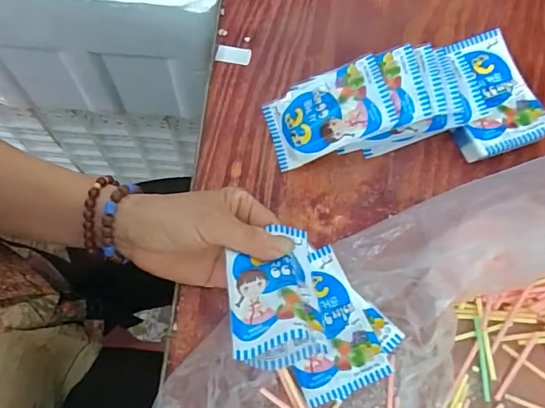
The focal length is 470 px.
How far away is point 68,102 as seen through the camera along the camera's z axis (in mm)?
610

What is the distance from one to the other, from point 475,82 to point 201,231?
27.5 centimetres

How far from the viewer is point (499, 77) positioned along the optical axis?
1.387 ft

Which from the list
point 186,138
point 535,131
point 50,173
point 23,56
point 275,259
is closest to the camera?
point 275,259

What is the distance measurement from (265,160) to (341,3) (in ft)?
0.607

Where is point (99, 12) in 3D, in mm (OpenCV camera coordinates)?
(-169, -187, 451)

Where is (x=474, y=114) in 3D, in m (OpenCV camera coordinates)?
(0.169, -0.075, 0.403)

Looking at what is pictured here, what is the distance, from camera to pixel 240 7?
0.459 metres

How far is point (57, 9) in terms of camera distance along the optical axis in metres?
0.450

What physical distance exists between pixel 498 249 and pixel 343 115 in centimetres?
15.7

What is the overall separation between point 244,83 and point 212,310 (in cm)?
20.9

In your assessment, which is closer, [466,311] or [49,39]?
[466,311]

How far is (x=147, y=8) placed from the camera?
44.3cm

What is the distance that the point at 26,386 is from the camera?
36.8 cm

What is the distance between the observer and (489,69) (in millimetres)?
423

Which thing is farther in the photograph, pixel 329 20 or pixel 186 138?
pixel 186 138

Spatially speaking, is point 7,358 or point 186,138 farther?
point 186,138

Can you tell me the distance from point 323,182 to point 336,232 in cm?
4.6

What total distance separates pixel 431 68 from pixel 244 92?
0.163m

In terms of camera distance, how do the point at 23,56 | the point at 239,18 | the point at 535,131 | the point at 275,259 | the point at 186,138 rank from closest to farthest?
the point at 275,259 < the point at 535,131 < the point at 239,18 < the point at 23,56 < the point at 186,138

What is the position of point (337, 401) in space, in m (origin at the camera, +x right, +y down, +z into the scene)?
(0.047, 0.145, 0.347)

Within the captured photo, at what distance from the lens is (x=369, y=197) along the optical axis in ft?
1.335

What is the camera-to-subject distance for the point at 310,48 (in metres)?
0.448
